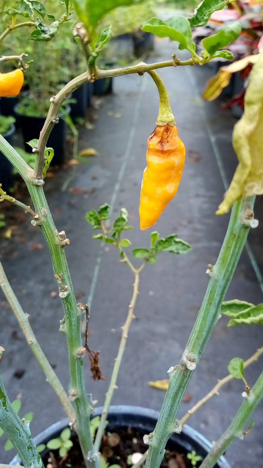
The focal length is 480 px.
Before I do anything, I need to know how wide the yellow pepper at pixel (161,162) is. Report lengths in cm. about 2.1 centimetres
What is the maximum extent of the yellow pepper at pixel (161,162), in cm? about 8.5 centimetres
Teleop here, how wide is the pepper stem at pixel (163,101) so I can set the jaws, in cm? about 0.5 centimetres
Give me a length estimate for the pepper stem at pixel (163,101). Report lengths in cm. about 3.1 centimetres
